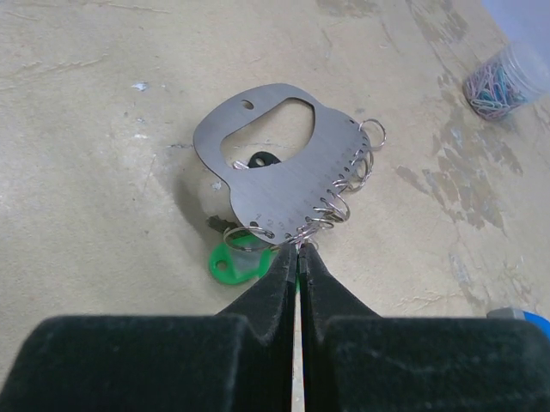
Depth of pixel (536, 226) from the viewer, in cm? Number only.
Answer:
32
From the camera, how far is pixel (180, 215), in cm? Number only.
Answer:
19
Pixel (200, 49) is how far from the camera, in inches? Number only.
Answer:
10
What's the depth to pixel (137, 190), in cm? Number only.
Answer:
19
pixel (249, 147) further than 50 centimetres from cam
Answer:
no
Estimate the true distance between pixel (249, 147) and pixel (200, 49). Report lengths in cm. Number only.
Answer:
7
